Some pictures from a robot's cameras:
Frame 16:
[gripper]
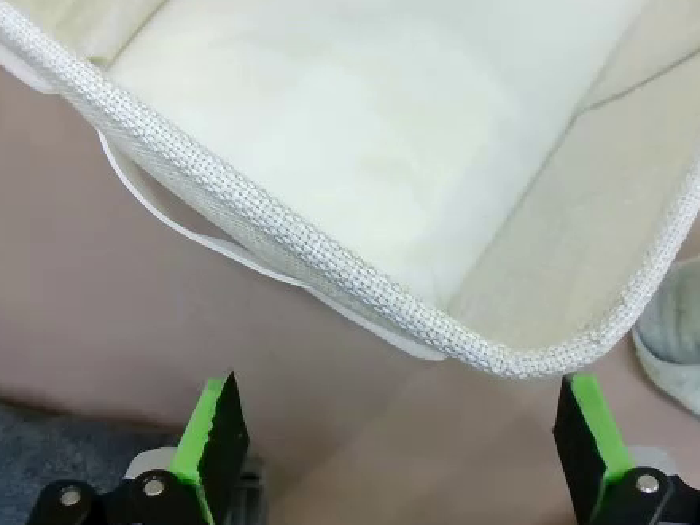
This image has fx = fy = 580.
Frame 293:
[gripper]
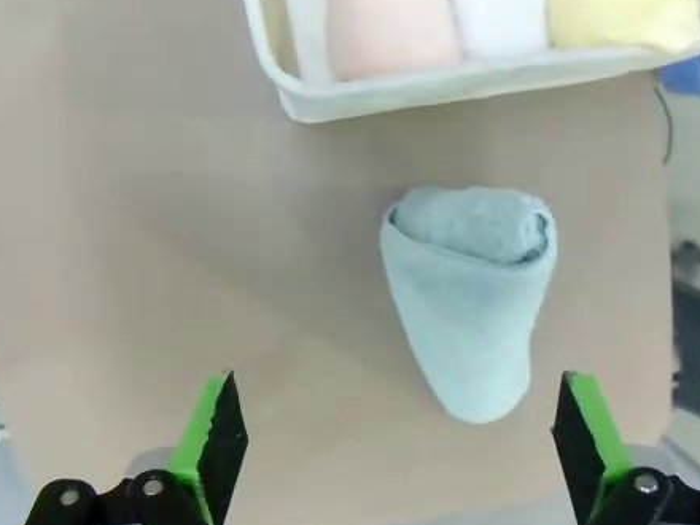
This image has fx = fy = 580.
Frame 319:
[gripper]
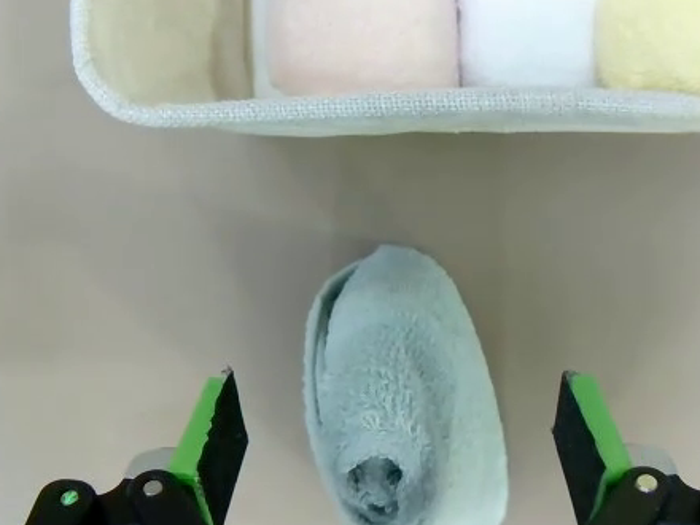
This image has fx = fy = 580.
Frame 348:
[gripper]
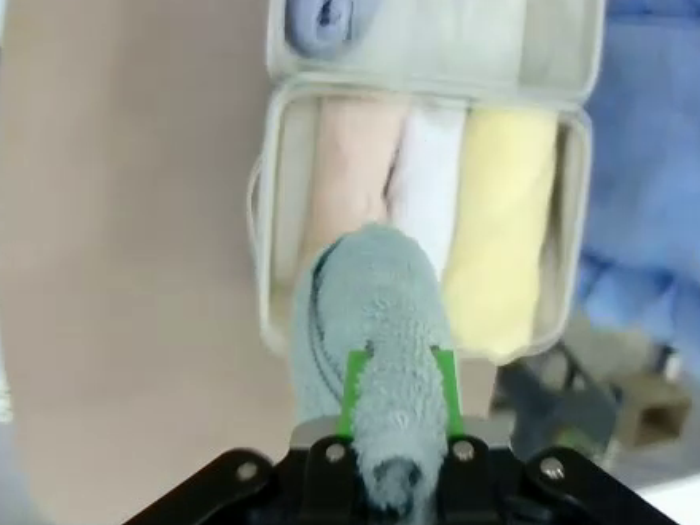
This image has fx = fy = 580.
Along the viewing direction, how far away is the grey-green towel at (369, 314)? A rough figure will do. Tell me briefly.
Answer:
The grey-green towel at (369, 314) is at a depth of 16cm.
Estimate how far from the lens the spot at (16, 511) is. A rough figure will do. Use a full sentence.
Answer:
Looking through the camera, the spot at (16, 511) is about 167cm away.
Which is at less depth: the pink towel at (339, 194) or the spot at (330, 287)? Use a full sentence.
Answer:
Of the spot at (330, 287) and the pink towel at (339, 194), the one nearer the lens is the spot at (330, 287).
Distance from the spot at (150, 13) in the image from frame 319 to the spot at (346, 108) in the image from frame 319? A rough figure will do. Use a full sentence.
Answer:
In the real scene, the spot at (346, 108) in the image from frame 319 and the spot at (150, 13) in the image from frame 319 are separated by 11cm, point to point.
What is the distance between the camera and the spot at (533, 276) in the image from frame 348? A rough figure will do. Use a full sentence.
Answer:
Seen from the camera, the spot at (533, 276) in the image from frame 348 lies at a depth of 51cm.
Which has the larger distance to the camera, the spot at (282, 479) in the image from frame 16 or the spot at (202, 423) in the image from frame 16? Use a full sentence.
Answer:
In terms of distance to the camera, between the spot at (282, 479) in the image from frame 16 and the spot at (202, 423) in the image from frame 16 the larger belongs to the spot at (282, 479) in the image from frame 16.
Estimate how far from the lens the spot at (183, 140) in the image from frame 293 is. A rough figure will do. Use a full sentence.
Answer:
The depth of the spot at (183, 140) in the image from frame 293 is 40cm.
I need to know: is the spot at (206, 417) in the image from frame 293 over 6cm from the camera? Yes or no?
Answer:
yes
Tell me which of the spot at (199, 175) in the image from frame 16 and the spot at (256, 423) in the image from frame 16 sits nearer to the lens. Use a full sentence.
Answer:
In the comparison between the spot at (199, 175) in the image from frame 16 and the spot at (256, 423) in the image from frame 16, the closer to the camera is the spot at (199, 175) in the image from frame 16.
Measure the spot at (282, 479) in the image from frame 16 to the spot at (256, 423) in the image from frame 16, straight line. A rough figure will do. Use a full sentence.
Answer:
In the real scene, the spot at (282, 479) in the image from frame 16 and the spot at (256, 423) in the image from frame 16 are separated by 3cm, point to point.
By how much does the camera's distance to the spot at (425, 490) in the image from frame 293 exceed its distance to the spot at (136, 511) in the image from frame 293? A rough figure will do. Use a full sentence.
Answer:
The depth of the spot at (425, 490) in the image from frame 293 exceeds that of the spot at (136, 511) in the image from frame 293 by 38cm.
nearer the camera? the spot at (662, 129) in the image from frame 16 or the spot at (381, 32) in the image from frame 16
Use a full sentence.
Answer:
Checking the spot at (662, 129) in the image from frame 16 against the spot at (381, 32) in the image from frame 16, the one with less depth is the spot at (662, 129) in the image from frame 16.
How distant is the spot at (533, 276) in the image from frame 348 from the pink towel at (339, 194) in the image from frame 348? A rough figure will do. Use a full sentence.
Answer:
distance from the pink towel at (339, 194) in the image from frame 348 to the spot at (533, 276) in the image from frame 348 is roughly 19cm
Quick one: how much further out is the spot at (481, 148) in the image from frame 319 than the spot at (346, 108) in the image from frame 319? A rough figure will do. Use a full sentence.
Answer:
How much farther the spot at (481, 148) in the image from frame 319 is than the spot at (346, 108) in the image from frame 319 from the camera: 13cm.
